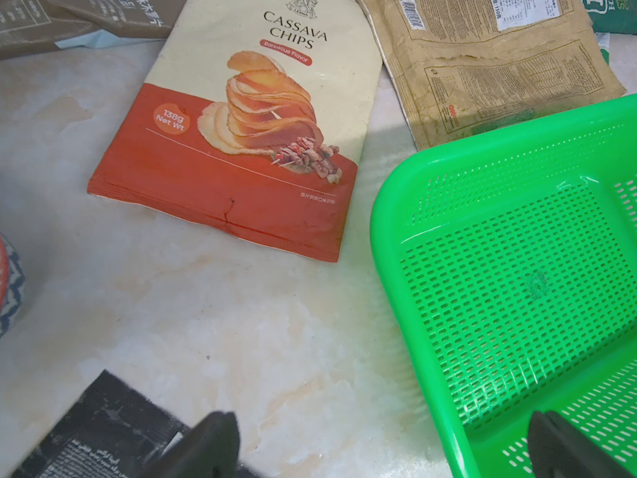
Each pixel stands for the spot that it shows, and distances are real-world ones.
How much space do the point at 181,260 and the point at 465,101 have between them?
0.31m

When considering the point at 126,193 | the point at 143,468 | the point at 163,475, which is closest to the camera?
the point at 163,475

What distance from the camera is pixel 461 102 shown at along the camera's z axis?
0.31m

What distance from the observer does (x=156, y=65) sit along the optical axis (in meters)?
0.30

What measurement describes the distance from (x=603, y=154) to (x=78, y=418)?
528 millimetres

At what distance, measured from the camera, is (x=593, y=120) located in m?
0.24

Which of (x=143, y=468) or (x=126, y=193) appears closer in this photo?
(x=143, y=468)

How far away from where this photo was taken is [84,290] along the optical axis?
26.8 centimetres

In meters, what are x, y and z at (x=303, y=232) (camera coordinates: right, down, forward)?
(-0.010, -0.004, 0.280)

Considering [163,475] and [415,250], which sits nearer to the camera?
[163,475]

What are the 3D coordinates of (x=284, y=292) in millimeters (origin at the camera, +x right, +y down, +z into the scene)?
(-26, 43, 277)

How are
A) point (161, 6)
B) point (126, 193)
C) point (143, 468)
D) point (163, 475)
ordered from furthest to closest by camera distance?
1. point (161, 6)
2. point (126, 193)
3. point (143, 468)
4. point (163, 475)

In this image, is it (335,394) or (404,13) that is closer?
(335,394)

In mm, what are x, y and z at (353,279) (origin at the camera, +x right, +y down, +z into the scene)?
(34, 35, 285)

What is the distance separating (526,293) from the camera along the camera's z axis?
0.954ft

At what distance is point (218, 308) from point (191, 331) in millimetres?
25

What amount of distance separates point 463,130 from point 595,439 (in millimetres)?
279

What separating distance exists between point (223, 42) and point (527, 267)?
0.36 m

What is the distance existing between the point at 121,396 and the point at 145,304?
0.199ft

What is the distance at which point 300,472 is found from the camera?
0.805 ft

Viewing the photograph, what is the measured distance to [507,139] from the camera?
0.743 feet

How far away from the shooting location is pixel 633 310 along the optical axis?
297 mm

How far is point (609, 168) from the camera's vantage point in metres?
0.32
